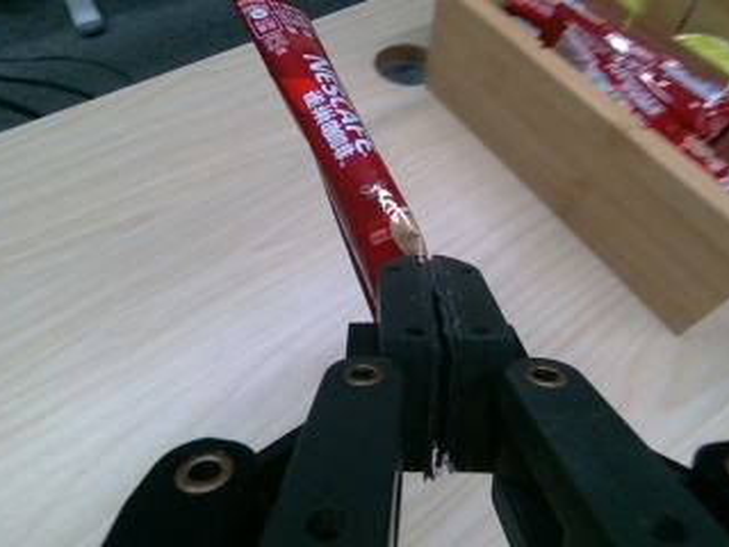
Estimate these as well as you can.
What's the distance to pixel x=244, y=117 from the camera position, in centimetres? Looks like 33.1 cm.
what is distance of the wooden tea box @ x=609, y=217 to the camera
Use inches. 10.1 in, roughly.
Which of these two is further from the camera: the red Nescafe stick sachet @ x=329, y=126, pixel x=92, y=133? My answer is pixel x=92, y=133.
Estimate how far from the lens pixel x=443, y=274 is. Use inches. Estimated at 4.1 in.
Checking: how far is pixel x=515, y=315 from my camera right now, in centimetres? 25.6 cm or so.
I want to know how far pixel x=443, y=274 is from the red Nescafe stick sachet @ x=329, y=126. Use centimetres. Close to 5.9 cm.
